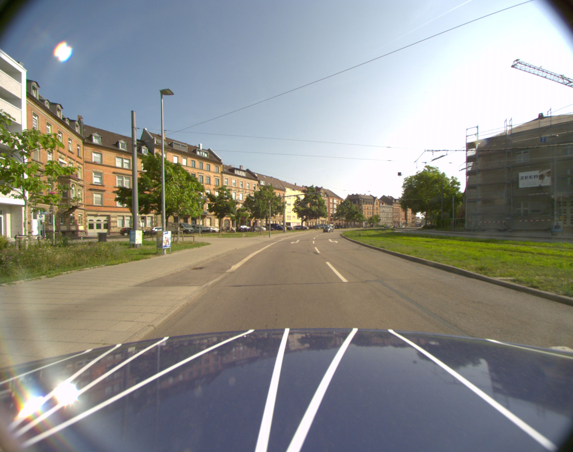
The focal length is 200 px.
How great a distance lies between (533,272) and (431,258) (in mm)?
2863

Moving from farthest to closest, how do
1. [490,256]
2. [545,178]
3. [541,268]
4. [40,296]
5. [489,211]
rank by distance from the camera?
[489,211] → [545,178] → [490,256] → [541,268] → [40,296]

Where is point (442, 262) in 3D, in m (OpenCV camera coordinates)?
(6.01, 1.35, 7.80)

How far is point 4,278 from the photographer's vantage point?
18.6ft

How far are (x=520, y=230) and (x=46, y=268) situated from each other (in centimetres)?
4258

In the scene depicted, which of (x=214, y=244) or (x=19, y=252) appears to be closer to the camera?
(x=19, y=252)

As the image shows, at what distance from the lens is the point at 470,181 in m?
27.8

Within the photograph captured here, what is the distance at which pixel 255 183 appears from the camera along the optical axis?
63502 mm

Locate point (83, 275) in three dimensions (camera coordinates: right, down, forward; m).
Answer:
(-6.68, 1.54, 6.57)

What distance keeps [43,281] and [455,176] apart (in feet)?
230

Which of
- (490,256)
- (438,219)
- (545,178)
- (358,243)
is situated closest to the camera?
(490,256)

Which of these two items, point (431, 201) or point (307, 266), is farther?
point (431, 201)

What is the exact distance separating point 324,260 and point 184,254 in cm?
806

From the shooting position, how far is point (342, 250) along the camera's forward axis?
43.3 ft

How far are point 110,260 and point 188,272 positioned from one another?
369 cm

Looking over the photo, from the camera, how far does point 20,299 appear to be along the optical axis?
444cm

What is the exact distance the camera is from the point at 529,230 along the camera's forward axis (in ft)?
83.7

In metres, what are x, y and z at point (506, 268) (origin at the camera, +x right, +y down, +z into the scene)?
(7.27, 1.33, 6.67)

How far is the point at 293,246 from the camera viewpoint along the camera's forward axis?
1644 centimetres

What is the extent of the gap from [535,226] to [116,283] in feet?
134

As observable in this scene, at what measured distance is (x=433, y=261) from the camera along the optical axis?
7913 millimetres

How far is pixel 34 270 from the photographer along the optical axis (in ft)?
21.1

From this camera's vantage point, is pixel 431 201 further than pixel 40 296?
Yes
